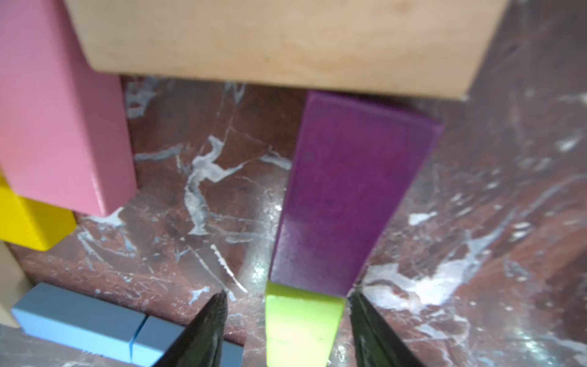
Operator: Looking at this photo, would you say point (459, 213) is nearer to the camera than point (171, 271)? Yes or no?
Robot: yes
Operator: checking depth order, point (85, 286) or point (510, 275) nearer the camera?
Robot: point (510, 275)
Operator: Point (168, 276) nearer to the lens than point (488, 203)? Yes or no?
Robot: no
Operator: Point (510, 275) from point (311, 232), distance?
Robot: 0.082 m
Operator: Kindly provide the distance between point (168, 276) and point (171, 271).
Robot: 0.005 m
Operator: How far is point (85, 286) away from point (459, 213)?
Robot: 0.185 m
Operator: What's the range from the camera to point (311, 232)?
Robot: 0.060 m
